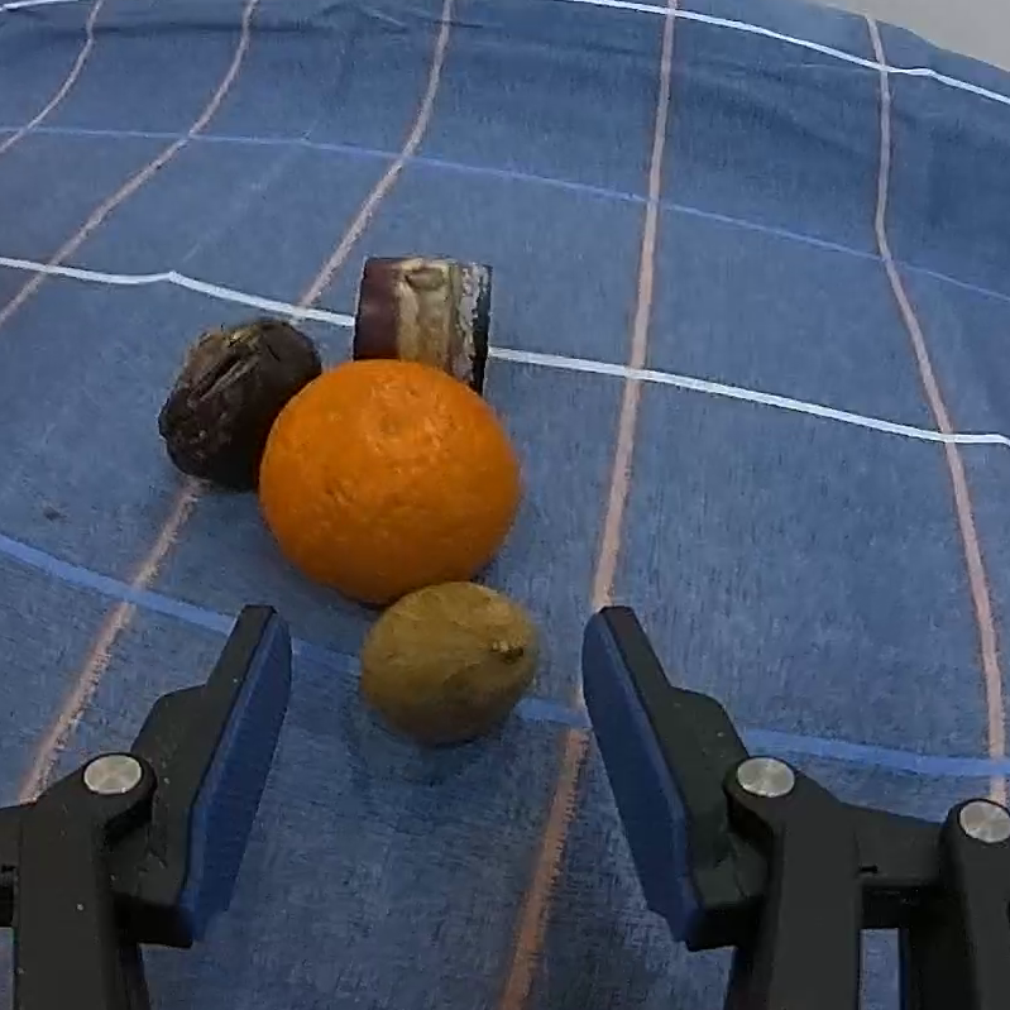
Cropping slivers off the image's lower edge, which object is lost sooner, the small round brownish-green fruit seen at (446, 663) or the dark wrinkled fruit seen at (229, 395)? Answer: the small round brownish-green fruit
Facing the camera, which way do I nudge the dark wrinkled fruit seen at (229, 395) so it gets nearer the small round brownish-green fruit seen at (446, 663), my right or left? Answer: left
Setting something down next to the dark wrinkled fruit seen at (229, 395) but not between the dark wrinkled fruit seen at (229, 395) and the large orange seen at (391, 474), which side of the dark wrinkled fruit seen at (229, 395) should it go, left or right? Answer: left
